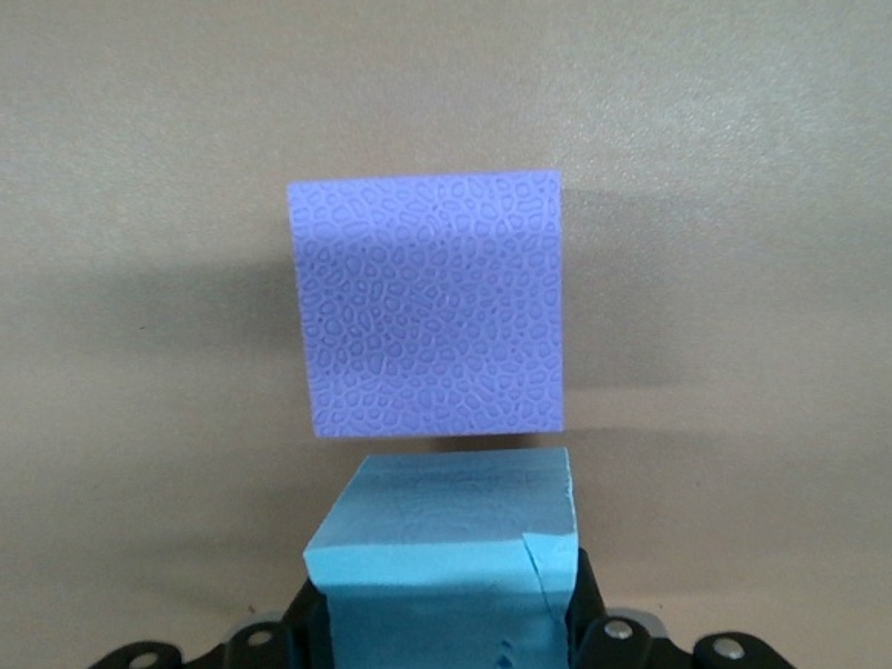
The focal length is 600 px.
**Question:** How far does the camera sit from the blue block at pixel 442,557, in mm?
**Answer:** 129 mm, roughly.

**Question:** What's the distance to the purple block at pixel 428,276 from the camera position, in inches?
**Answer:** 5.1 in or so.

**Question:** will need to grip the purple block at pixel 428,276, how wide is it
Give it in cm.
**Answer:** Around 5.7 cm across.

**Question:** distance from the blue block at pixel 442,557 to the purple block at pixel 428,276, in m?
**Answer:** ~0.061 m

